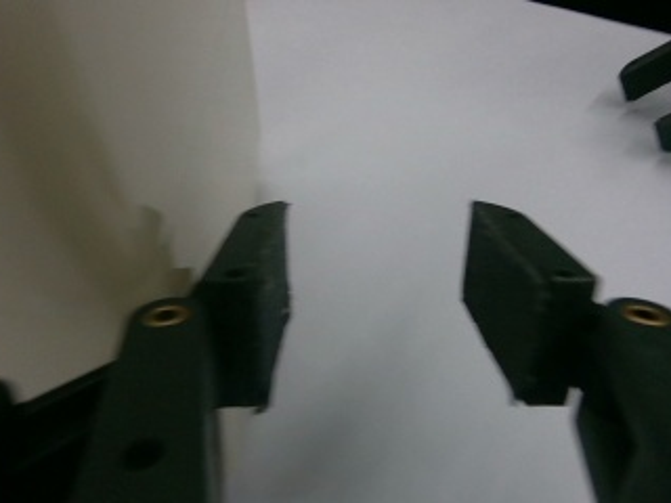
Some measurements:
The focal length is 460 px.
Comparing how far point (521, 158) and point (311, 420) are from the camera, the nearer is point (311, 420).
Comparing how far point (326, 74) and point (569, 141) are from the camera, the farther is point (326, 74).
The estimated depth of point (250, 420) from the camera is 0.156 m.
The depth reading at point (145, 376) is 0.062 m.
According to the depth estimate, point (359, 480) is 0.143 m from the camera.
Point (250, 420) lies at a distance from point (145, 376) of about 0.102 m.
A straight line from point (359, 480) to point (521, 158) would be 0.206 m long.
